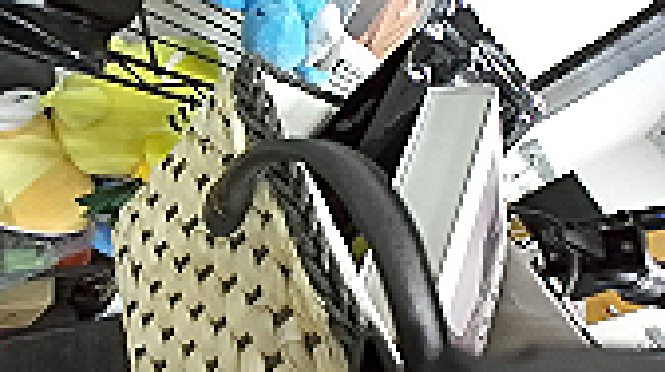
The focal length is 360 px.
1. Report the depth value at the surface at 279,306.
5.6 in
